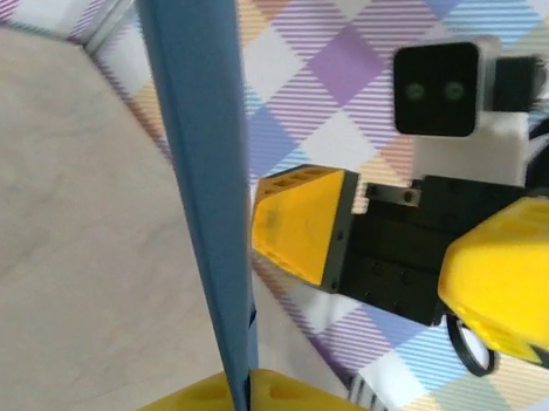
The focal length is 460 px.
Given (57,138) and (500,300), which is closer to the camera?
(500,300)

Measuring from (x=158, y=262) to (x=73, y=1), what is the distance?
1.525 ft

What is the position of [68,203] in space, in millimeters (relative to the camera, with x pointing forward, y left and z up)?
(488, 225, 3)

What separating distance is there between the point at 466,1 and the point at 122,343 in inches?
24.56

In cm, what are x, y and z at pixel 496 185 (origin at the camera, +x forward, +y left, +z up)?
(20.0, -9.3, 0.8)

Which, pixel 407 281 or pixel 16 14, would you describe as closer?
pixel 407 281

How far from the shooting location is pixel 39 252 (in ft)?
1.349

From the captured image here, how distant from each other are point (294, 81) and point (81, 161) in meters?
0.357

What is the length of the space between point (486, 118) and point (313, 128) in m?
0.540

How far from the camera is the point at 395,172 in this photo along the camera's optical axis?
71.7cm

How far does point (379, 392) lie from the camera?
2.515ft

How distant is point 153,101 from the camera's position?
0.815 meters

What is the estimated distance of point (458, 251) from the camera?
13.3 centimetres

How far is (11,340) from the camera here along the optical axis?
33.5cm

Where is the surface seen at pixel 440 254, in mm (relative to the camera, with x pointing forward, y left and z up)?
(213, -75, -22)

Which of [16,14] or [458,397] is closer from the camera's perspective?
[16,14]

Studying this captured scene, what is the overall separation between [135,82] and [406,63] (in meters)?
0.693

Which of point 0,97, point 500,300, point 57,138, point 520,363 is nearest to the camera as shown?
point 500,300

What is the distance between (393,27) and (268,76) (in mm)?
201

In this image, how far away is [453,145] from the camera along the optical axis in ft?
0.738

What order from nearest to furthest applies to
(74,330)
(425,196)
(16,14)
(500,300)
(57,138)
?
1. (500,300)
2. (425,196)
3. (74,330)
4. (57,138)
5. (16,14)

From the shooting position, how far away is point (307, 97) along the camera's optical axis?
73.9 centimetres

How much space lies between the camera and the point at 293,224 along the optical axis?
20.3 centimetres
